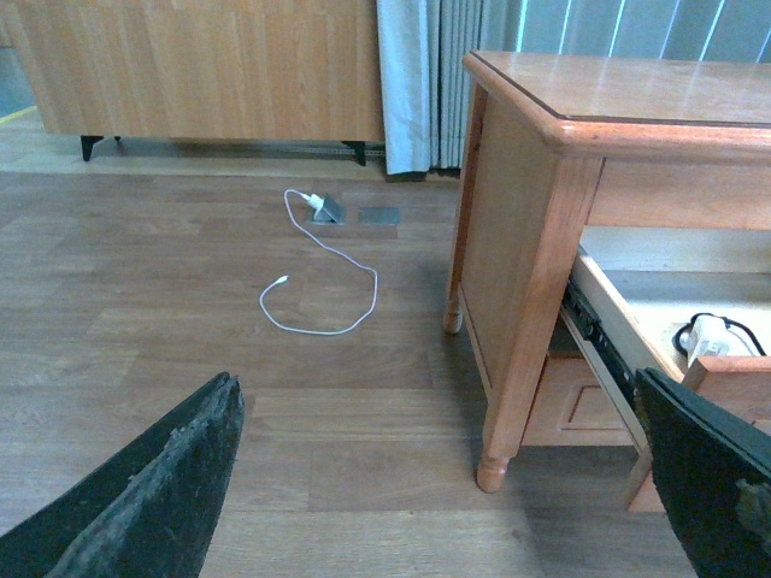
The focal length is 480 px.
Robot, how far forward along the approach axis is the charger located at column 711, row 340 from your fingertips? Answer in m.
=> 0.250
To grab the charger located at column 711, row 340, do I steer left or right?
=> right
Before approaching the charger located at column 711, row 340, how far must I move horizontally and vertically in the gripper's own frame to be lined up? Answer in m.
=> 0.265 to the right, 0.166 down
